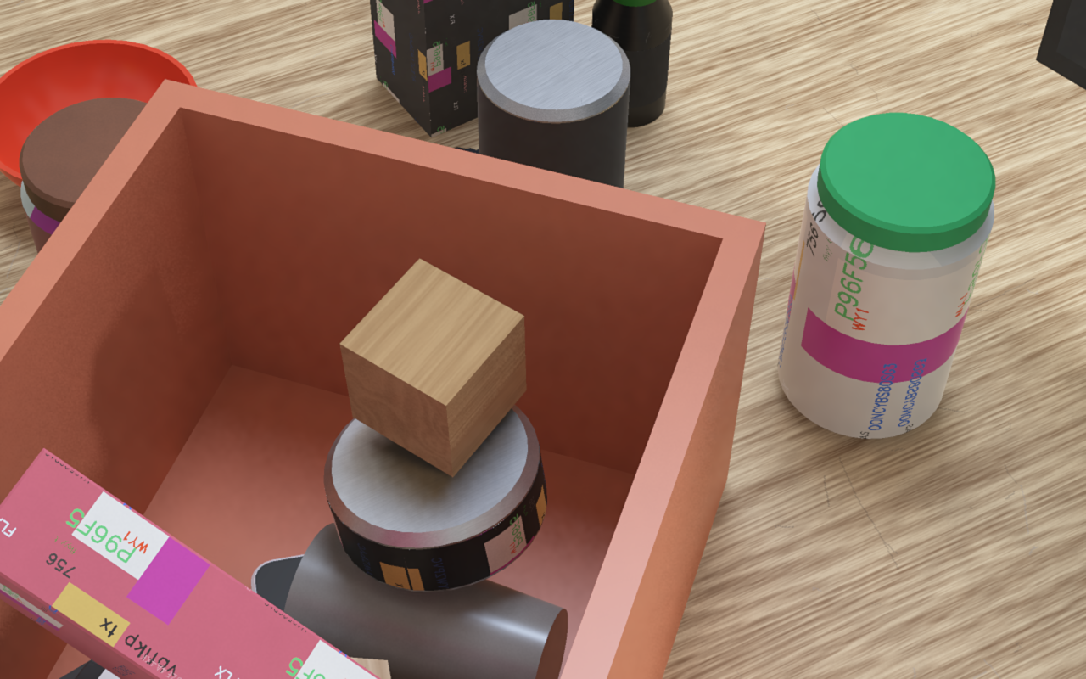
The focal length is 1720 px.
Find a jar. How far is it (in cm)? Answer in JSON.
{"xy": [884, 273], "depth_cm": 72.5}
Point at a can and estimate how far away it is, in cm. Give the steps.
Position in the image: (435, 509)
Edge pixels: (331, 510), (546, 492)
Size in pixels = sqrt((546 - 331)**2 + (510 - 492)**2) = 216 px
True size ~ 8.3 cm
Depth = focal length * true size / size in pixels = 1720 * 8.3 / 216 = 66.1 cm
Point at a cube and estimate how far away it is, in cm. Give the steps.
Position in the image: (435, 366)
Edge pixels: (389, 439), (478, 291)
Size in pixels = sqrt((478 - 389)**2 + (439 - 291)**2) = 173 px
True size ~ 6.8 cm
Depth = focal length * true size / size in pixels = 1720 * 6.8 / 173 = 67.6 cm
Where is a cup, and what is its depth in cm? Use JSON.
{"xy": [425, 621], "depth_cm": 66.3}
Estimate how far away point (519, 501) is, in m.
0.649
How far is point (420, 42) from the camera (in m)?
0.904
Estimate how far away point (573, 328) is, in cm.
73.5
